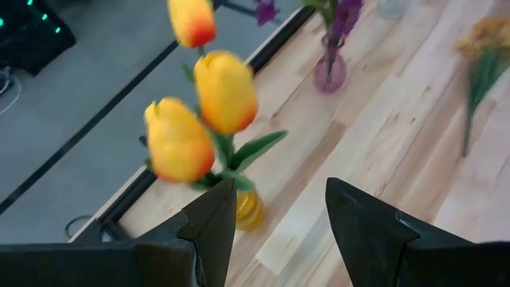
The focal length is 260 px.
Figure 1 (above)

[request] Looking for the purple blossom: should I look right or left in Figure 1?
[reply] right
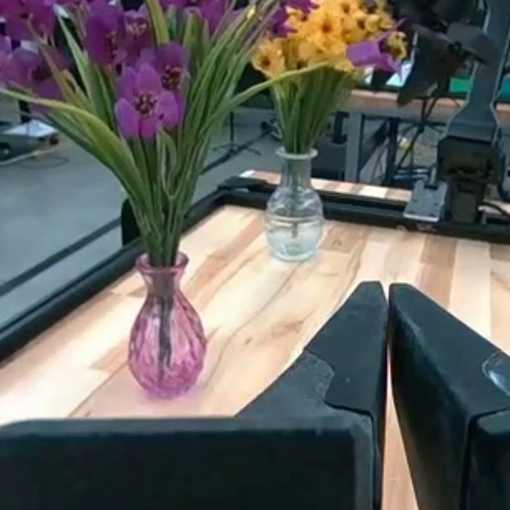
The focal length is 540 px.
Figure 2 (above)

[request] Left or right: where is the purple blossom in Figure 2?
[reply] left
